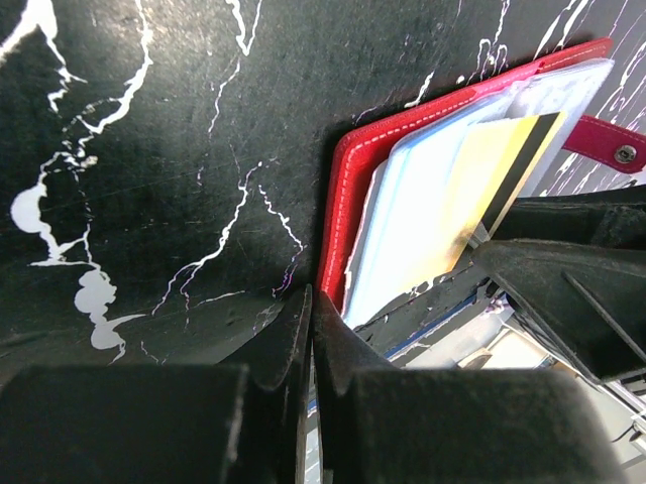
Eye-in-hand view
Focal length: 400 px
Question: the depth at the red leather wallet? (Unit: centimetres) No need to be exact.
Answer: 10 cm.

